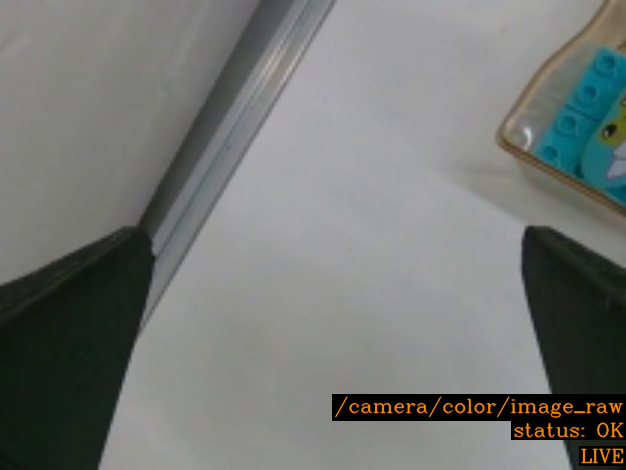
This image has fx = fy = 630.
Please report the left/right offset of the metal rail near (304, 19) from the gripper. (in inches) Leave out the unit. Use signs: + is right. -1.0
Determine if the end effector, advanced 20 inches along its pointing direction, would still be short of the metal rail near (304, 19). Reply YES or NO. NO
